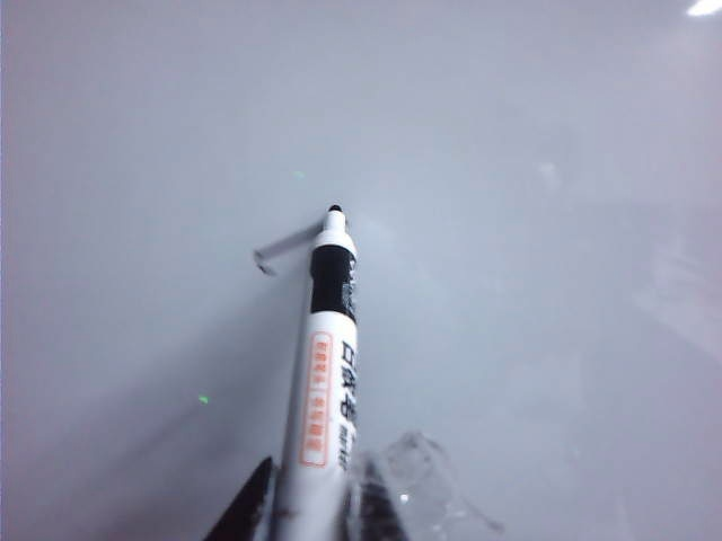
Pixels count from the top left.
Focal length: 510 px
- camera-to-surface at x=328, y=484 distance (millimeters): 86
